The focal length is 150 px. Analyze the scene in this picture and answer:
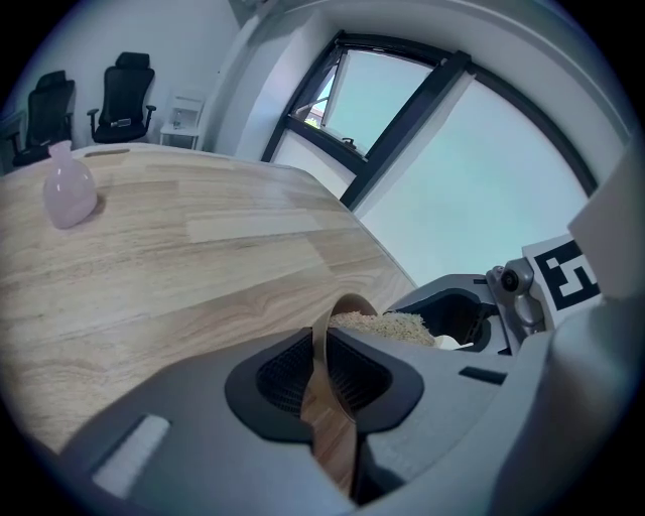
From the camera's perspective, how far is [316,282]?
0.221 meters

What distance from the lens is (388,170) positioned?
2.407 ft

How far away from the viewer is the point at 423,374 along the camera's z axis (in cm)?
4.4

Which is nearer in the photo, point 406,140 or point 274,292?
point 274,292

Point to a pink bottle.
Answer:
(70, 191)

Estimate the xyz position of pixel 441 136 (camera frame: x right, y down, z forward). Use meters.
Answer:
(0.591, -0.589, 0.521)

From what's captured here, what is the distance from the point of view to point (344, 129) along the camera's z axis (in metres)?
1.055

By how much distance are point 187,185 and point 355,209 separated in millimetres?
827

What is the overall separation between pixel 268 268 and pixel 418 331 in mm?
178

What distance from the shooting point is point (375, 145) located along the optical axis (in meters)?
0.665

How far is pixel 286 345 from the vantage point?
78mm

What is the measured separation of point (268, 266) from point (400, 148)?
83.8 centimetres

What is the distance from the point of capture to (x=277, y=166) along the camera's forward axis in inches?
18.76

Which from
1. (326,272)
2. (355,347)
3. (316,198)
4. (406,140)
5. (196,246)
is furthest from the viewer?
(406,140)

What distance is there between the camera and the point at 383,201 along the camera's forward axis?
79.5cm

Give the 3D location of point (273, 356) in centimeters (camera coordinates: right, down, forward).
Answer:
(-2.4, 5.0, 6.5)

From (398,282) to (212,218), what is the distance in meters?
0.438

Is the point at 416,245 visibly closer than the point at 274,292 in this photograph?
No
